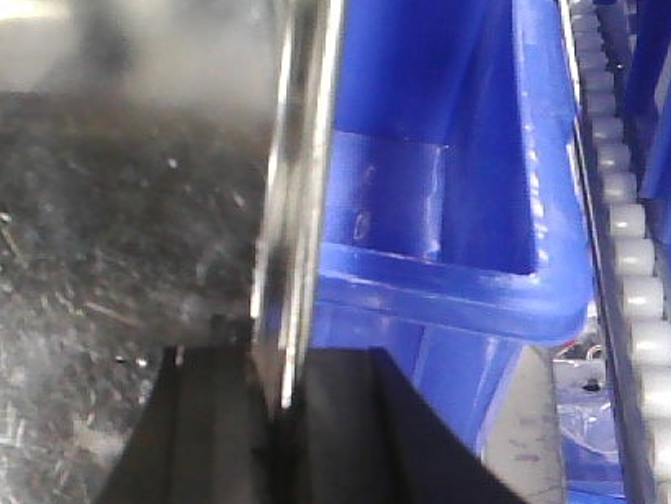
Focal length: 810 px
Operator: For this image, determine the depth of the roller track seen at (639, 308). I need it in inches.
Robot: Roughly 20.6 in.
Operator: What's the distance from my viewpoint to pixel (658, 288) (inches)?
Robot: Roughly 21.0 in.
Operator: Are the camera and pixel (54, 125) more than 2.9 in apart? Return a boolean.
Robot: True
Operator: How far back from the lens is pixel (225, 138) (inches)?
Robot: Roughly 6.5 in.
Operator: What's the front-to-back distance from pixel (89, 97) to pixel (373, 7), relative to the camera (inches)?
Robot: Roughly 16.7 in.
